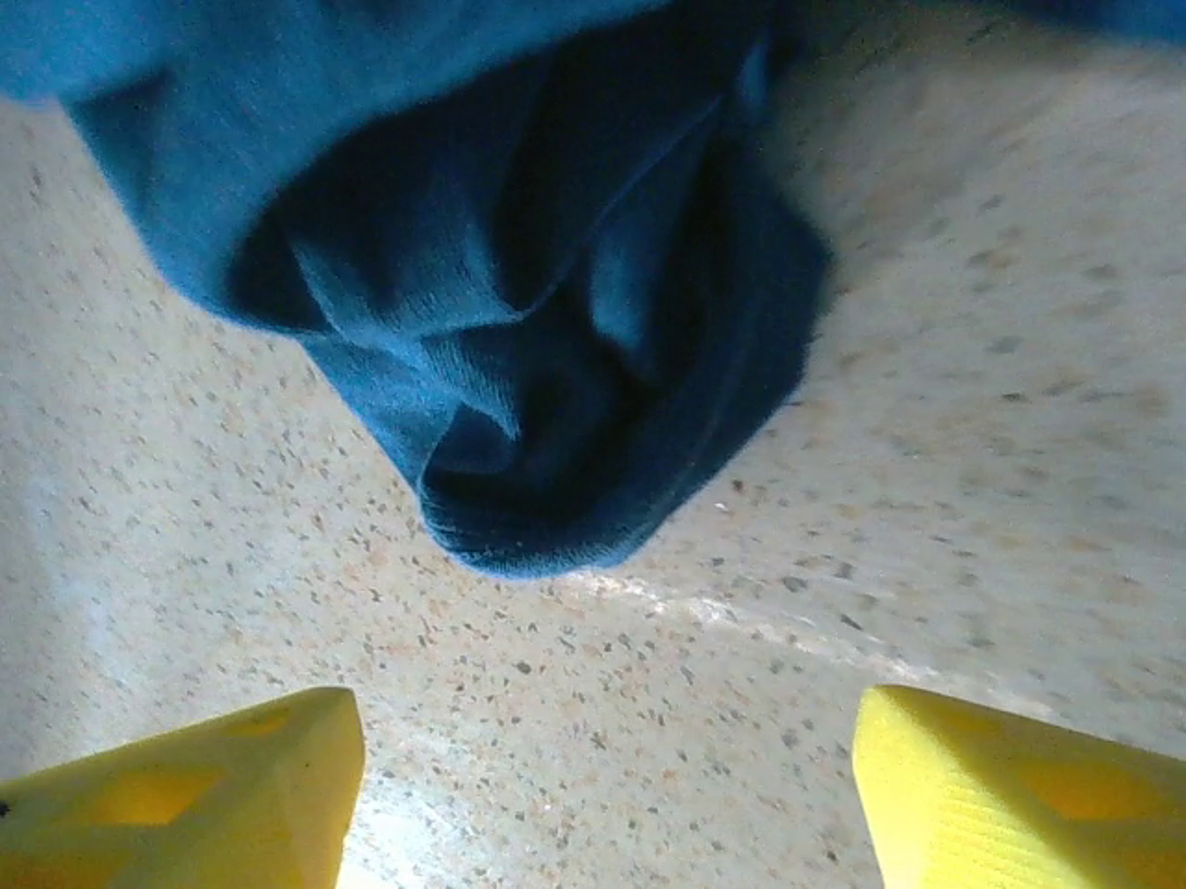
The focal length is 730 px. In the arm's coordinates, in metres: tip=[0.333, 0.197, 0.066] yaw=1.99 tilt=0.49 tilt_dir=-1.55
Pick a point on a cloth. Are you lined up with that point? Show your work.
Cloth: pixel (504, 212)
Spot straight below the gripper: (729, 564)
Gap right in the picture ≈ -0.011 m
Gap up in the picture ≈ 0.063 m
Picture right, in the arm's axes = (cos(yaw), sin(yaw)) = (cos(1.99), sin(1.99)) = (-0.407, 0.913)
Picture up, in the arm's axes = (-sin(yaw), cos(yaw)) = (-0.913, -0.407)
Move = gap right × picture right + gap up × picture up = -0.011 × (-0.407, 0.913) + 0.063 × (-0.913, -0.407) = (-0.053, -0.036) m
Goal = tip + move = (0.333, 0.197) + (-0.053, -0.036) = (0.280, 0.161) m
Distance to move = √((-0.053)² + (-0.036)²) = 0.064 m
Lined up (within 0.02 m)? 0.064 ≥ 0.02, so no
